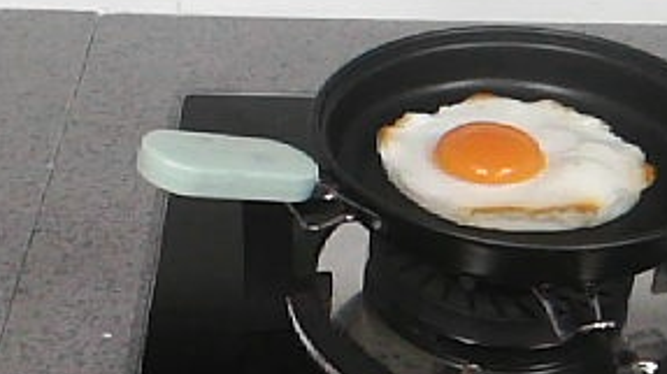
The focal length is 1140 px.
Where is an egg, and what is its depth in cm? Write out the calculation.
Position in the image: (491, 161)
Edge pixels: (381, 149), (653, 178)
Apparent span = √((653 - 381)² + (178 - 149)²) = 274 px
Real span ≈ 10.6 cm
Distance from the camera = focal length × real span / apparent span = 1140 × 10.6 / 274 = 44.1 cm
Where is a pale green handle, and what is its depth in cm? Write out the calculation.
Position in the image: (191, 163)
Edge pixels: (138, 159), (316, 174)
Apparent span = √((316 - 138)² + (174 - 159)²) = 179 px
Real span ≈ 6.1 cm
Distance from the camera = focal length × real span / apparent span = 1140 × 6.1 / 179 = 38.8 cm
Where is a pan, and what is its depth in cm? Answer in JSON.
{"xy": [651, 103], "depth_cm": 46.8}
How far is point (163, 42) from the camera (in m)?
0.664
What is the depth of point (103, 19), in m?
0.685
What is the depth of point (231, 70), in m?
0.642
